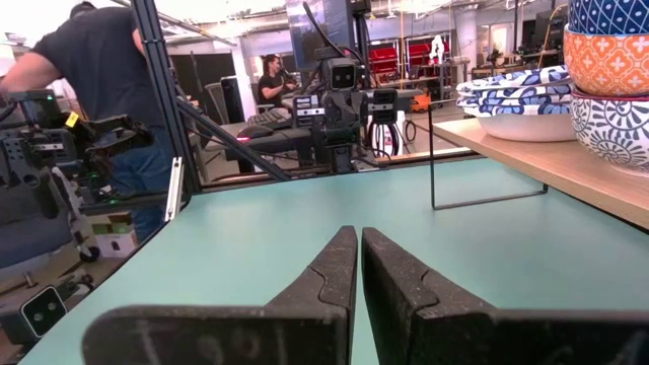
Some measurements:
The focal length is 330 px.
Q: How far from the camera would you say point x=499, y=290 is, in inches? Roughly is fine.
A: Point x=499, y=290 sits about 15 inches away.
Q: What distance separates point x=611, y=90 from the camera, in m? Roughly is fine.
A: It's roughly 0.22 metres from the lens.
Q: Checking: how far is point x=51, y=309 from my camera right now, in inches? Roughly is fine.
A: It's roughly 15 inches from the lens.
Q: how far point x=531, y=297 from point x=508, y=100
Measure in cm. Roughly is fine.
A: I'd say 22 centimetres.
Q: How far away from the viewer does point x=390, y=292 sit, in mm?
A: The camera is 69 millimetres from point x=390, y=292.
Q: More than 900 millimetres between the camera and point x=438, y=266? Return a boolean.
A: False
